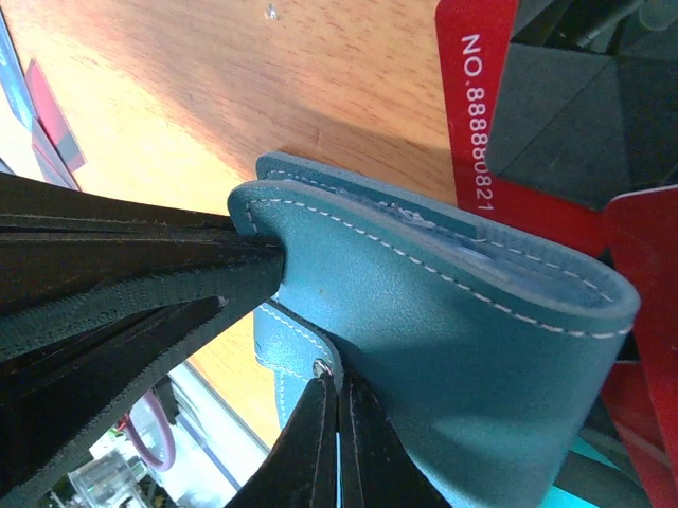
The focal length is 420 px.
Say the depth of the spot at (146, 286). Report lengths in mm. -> 70mm.
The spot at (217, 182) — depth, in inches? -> 4.9in.
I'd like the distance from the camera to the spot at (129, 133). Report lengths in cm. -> 15.4cm.
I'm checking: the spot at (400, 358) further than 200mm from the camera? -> No.
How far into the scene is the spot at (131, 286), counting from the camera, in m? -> 0.068m.
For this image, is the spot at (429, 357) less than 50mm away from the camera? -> No.
